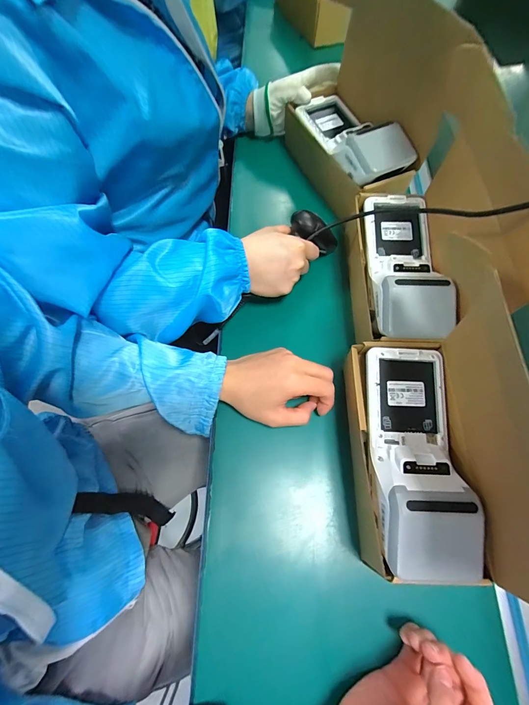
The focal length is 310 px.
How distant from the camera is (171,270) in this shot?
35.1cm

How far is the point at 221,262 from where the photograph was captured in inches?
13.31

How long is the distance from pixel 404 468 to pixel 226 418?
19.4 cm

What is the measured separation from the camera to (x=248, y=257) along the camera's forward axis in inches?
14.28

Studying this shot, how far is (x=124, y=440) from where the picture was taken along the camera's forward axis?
0.434 m

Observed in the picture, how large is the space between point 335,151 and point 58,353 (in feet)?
1.473

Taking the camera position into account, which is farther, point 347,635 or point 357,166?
point 357,166

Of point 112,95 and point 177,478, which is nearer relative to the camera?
point 112,95

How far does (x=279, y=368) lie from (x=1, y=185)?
0.300 meters

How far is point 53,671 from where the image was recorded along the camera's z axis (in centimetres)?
30.9

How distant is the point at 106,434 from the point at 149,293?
0.223 metres

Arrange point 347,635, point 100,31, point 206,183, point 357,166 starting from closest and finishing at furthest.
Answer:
point 100,31
point 347,635
point 357,166
point 206,183

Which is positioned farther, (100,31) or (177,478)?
(177,478)

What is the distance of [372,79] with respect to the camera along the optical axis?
0.485 meters

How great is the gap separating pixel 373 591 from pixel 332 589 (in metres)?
0.040

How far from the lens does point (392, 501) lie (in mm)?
265

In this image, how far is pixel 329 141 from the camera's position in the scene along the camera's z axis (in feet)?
1.521

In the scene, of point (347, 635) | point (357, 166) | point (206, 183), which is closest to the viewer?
point (347, 635)

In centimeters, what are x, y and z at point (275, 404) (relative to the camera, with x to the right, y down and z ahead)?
(1.1, 5.6, 33.7)

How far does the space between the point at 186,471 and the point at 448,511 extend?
33.6cm

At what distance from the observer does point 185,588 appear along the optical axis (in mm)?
433

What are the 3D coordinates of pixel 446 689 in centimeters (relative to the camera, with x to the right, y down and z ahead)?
(14.0, 26.0, 24.0)

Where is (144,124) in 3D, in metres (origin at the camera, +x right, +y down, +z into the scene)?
(-0.126, -0.238, 0.326)
